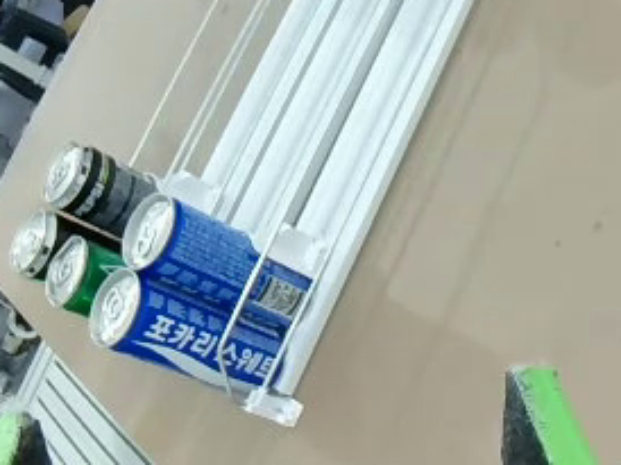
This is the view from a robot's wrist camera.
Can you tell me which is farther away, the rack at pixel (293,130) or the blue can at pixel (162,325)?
the rack

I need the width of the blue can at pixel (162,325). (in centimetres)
4.8 centimetres

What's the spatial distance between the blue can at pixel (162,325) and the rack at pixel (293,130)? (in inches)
9.3 inches

